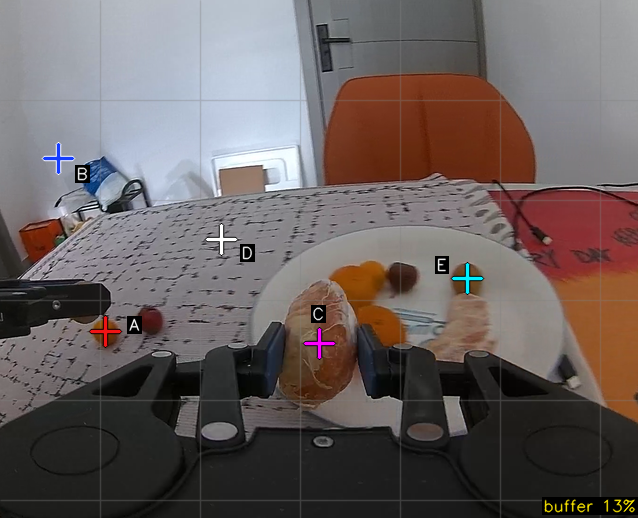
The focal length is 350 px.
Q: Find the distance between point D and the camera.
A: 41.4 cm
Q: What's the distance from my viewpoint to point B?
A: 180.7 cm
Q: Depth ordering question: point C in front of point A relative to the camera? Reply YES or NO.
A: YES
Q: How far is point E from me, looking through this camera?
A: 25.3 cm
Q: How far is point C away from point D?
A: 31.9 cm
